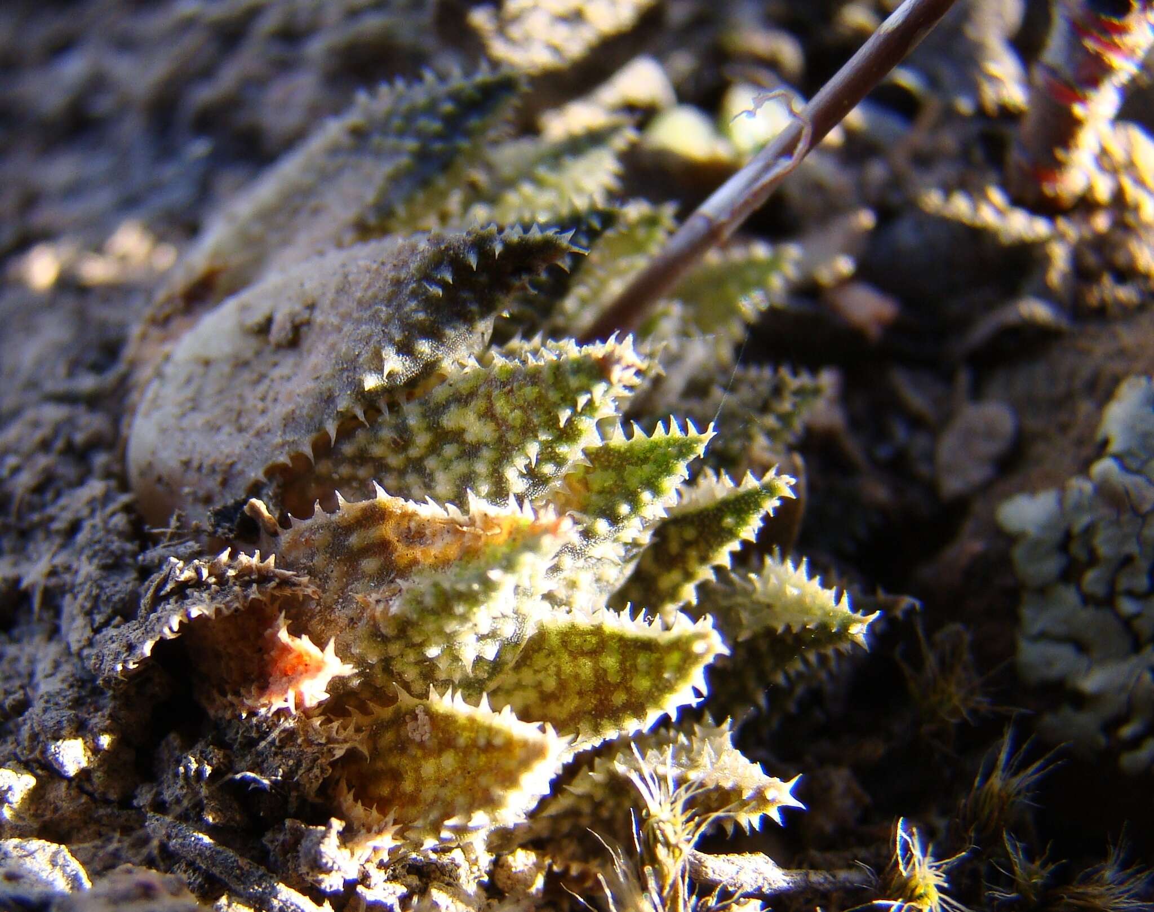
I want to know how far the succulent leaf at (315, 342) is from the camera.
approximately 5.5 centimetres
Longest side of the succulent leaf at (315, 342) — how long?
approximately 2.4 centimetres
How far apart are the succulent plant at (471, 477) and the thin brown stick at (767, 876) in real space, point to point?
approximately 2.3 centimetres
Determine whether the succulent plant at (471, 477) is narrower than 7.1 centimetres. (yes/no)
yes
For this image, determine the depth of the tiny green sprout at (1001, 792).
approximately 5.5 centimetres
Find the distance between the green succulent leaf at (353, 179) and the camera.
approximately 6.6 centimetres
